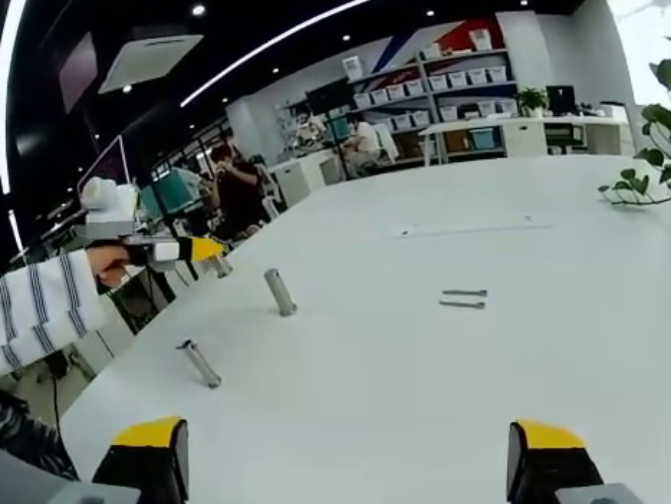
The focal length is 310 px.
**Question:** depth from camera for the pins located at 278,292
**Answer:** The depth is 39 centimeters.

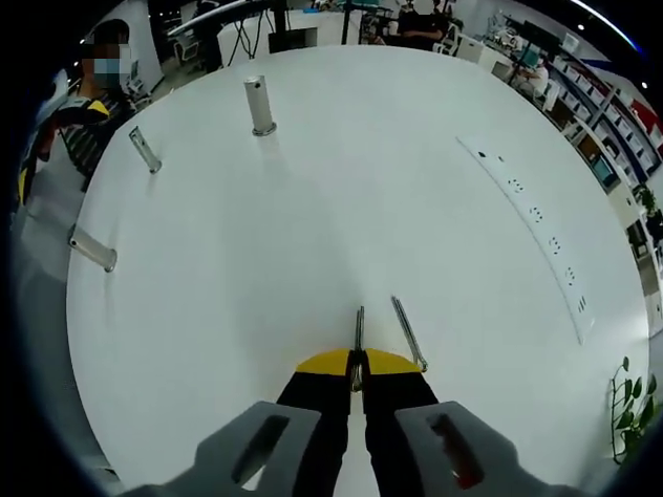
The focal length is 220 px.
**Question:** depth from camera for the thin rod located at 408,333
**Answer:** The depth is 13 centimeters.

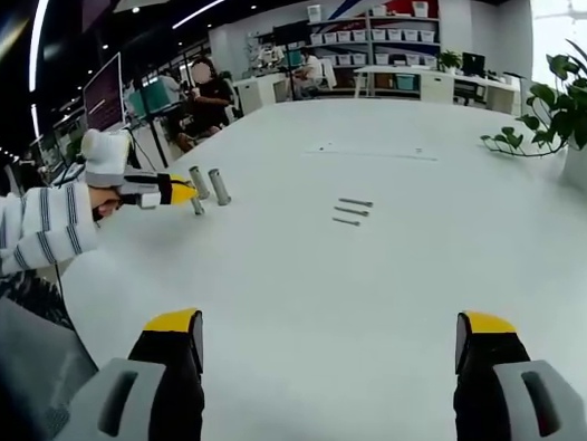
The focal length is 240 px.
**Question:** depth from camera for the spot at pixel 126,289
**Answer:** The depth is 29 centimeters.

